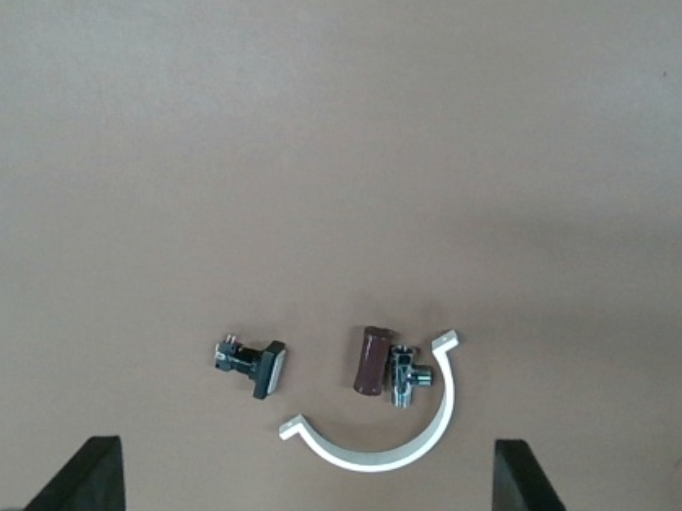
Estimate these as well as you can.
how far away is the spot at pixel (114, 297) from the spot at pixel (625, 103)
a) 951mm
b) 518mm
b)
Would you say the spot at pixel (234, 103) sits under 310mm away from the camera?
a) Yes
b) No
b)
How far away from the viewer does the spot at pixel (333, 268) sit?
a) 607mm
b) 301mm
a)
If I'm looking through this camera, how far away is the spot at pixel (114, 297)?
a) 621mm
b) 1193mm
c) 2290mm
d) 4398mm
a)
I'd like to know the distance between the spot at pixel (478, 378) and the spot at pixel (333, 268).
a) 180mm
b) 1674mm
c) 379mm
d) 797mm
a)
